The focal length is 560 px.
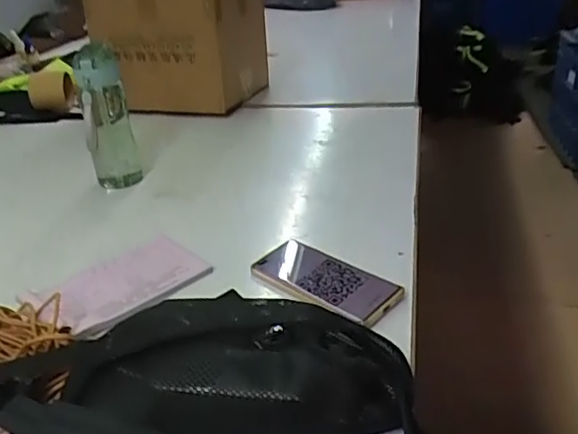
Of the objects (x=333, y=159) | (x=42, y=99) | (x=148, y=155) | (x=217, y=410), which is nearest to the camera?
(x=217, y=410)

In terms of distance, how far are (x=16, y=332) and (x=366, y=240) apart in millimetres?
767

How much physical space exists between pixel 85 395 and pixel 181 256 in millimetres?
253

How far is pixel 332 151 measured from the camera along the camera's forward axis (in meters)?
1.003

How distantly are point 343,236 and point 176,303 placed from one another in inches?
24.87

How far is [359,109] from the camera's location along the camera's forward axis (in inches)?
42.47

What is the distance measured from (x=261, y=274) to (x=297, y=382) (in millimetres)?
207

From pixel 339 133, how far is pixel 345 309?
1.736 ft

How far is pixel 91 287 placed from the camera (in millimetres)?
644

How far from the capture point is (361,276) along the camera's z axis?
617 mm

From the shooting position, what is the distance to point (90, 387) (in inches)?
17.54

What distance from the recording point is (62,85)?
3.679 feet

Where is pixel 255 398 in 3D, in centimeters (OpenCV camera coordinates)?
(-2.6, 13.9, 42.9)

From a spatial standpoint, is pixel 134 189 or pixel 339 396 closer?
pixel 339 396

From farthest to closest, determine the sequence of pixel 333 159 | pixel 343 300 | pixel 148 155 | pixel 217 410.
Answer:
pixel 148 155 → pixel 333 159 → pixel 343 300 → pixel 217 410

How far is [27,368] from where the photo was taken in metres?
0.490

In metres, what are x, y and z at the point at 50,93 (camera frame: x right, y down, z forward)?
(-0.488, -0.252, 1.137)

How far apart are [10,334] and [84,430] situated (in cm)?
16.0

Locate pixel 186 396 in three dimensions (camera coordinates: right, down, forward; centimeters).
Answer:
(-8.0, 13.9, 43.5)

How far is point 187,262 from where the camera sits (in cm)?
67.2

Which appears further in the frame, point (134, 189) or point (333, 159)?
point (333, 159)

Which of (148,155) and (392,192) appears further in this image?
(148,155)

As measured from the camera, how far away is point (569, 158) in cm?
255.2
